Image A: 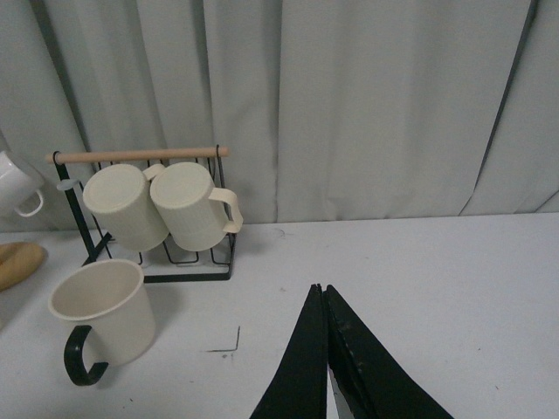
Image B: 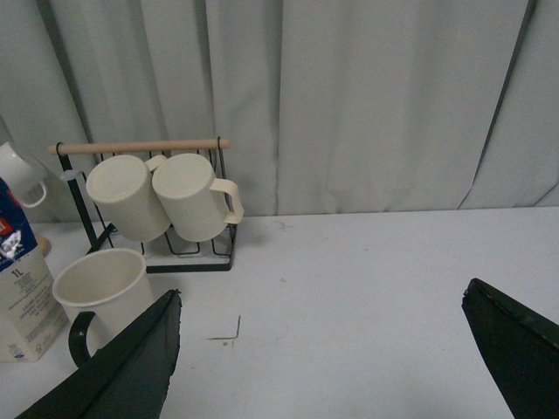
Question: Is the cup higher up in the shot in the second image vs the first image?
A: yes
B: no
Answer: A: yes

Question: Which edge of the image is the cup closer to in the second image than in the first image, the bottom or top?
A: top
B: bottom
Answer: A: top

